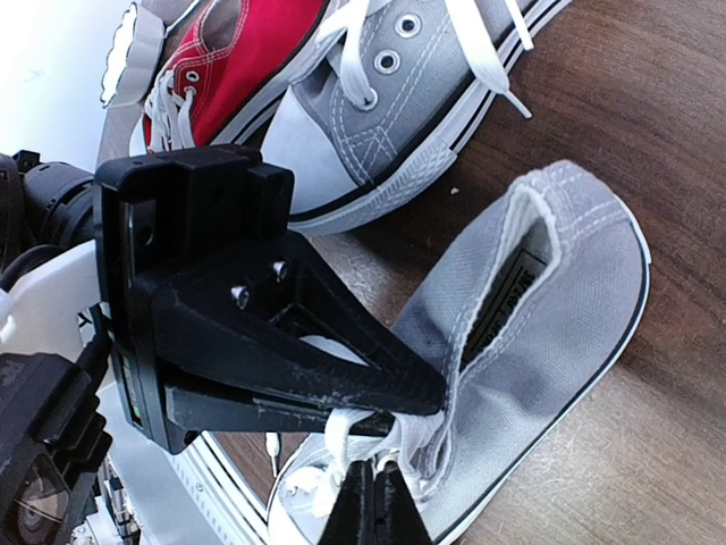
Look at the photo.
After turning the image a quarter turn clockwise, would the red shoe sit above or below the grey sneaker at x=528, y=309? Above
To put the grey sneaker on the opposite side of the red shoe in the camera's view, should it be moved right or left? Left
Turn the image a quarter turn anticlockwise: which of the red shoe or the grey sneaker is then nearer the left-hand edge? The red shoe
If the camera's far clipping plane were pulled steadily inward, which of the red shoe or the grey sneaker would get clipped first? The red shoe
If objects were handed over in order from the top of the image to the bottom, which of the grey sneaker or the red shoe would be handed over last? The grey sneaker
